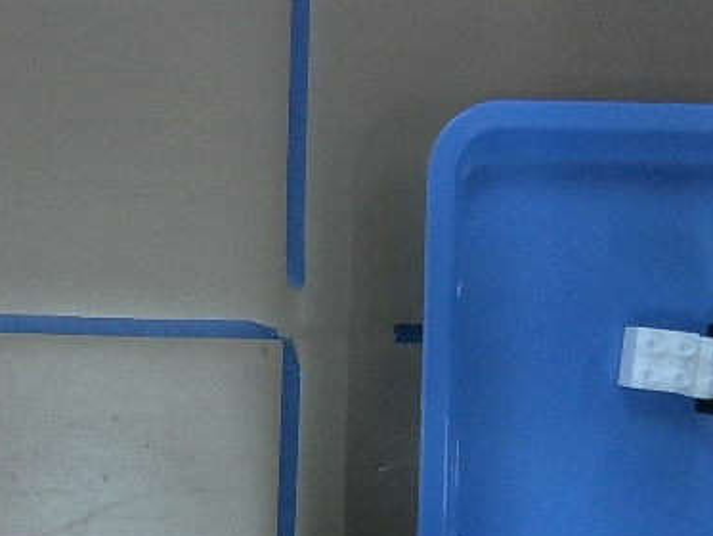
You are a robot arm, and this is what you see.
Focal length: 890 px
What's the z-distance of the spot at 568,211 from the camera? 498 mm.
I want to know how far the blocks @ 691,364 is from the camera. 479 mm.
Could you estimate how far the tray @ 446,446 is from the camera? 456 mm.
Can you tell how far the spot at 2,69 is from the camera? 479 mm.
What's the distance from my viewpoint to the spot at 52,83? 481 mm.
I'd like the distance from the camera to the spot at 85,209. 479 mm.
